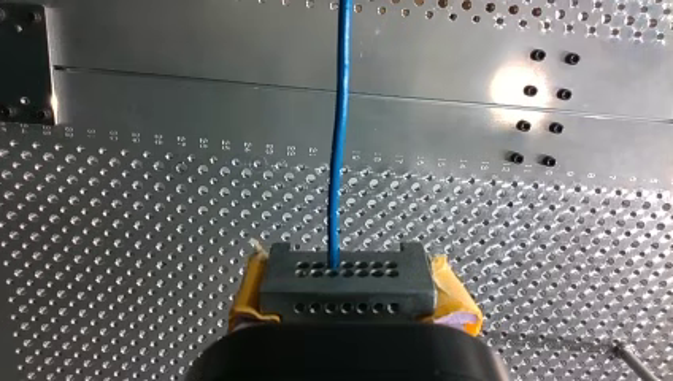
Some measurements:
Input: From the camera's point of view, is the point at (x=545, y=246) more than 0.2 m away?
Output: yes
Input: What's the depth of the point at (x=619, y=205) in this frame?
Output: Approximately 0.455 m.
Input: I'm wondering how far the point at (x=240, y=19) is from the point at (x=515, y=132).
Output: They're about 0.260 m apart.
Input: Determine whether the point at (x=472, y=292) is positioned at a distance of less than 0.25 m from the camera.
Output: no
Input: Based on this photo, what's the distance between the point at (x=472, y=292) and the point at (x=435, y=45)?
Output: About 0.243 m apart.
Input: Kindly provide the distance between the point at (x=416, y=181) and the point at (x=619, y=205).
Output: The distance is about 0.195 m.
Input: What depth would a depth sensor at the camera report for the point at (x=240, y=19)?
Output: It's roughly 0.404 m from the lens.
